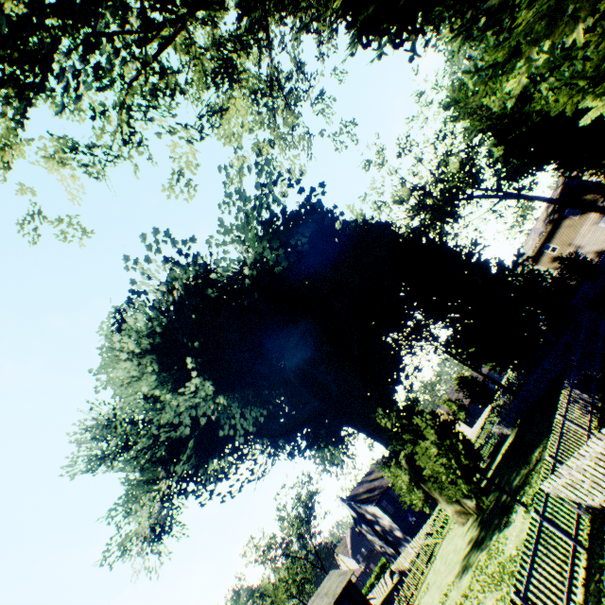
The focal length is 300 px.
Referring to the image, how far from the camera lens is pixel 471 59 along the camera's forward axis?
1437 inches

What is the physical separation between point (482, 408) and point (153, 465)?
66717mm

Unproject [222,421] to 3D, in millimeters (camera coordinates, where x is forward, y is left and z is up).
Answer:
(18828, 4972, -7384)

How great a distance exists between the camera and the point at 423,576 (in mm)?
25141

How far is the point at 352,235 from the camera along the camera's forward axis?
764 inches

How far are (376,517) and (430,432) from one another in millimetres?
44224

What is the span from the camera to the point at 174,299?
82.4ft

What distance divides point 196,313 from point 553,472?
21910mm

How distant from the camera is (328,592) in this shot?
35.7 metres

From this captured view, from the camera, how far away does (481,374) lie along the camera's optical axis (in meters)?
35.9

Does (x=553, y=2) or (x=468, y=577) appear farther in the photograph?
(x=468, y=577)

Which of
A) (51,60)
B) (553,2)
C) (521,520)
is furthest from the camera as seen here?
(521,520)

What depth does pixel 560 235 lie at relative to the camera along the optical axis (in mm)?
40875

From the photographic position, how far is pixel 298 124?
16.4m

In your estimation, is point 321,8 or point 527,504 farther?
point 527,504

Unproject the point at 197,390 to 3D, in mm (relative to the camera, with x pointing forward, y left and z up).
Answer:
(19297, 6724, -5638)

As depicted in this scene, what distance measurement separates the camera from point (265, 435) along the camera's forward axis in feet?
84.5

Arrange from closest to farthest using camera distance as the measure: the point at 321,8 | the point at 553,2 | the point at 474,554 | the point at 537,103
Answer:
1. the point at 553,2
2. the point at 321,8
3. the point at 474,554
4. the point at 537,103

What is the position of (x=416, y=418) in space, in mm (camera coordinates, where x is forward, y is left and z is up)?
(15188, -5719, -5814)

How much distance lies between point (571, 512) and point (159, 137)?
48.1 feet

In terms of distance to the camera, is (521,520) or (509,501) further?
(509,501)

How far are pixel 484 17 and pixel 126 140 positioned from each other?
34.9 feet

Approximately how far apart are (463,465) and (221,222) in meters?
18.6
